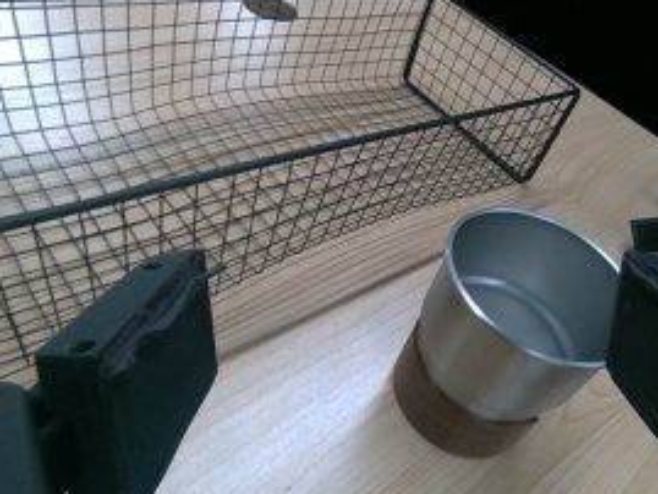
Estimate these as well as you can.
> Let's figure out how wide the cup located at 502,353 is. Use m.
0.065
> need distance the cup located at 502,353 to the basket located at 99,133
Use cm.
26.8
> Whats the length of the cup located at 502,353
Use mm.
107
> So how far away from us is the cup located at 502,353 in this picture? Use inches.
7.0
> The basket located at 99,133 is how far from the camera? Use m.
0.309
